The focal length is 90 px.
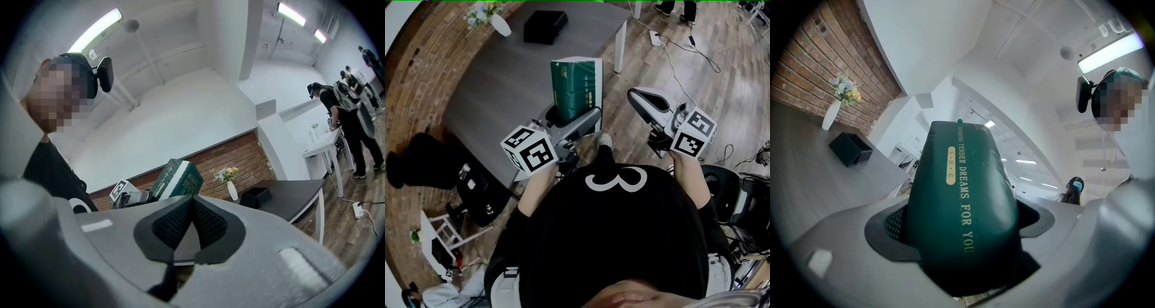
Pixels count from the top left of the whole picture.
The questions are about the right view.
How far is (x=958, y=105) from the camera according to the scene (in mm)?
3354

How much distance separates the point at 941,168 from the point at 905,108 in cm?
124.7

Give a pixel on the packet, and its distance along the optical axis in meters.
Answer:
(963,198), 0.070 meters

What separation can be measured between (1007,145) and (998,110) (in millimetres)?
2988

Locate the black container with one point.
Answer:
[851,148]

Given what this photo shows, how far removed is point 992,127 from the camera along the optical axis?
345.8cm

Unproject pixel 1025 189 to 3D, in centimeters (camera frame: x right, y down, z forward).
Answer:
(394.7, 233.6, 487.5)

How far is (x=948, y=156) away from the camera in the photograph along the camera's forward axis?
0.315ft

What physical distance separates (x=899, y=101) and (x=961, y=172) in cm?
128.0

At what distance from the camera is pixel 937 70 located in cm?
97.0

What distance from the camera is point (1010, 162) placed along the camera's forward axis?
15.573ft

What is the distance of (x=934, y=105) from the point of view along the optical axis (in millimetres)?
1307

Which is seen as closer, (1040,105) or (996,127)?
(1040,105)

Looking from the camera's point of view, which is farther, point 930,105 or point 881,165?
point 930,105

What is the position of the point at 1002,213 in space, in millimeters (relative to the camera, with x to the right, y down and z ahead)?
(32, 51, 63)

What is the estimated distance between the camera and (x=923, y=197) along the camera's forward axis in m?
0.069

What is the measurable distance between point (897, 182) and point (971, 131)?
2.137ft

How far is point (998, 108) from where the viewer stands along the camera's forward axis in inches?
49.96

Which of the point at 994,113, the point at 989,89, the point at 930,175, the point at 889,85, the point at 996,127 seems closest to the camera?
the point at 930,175
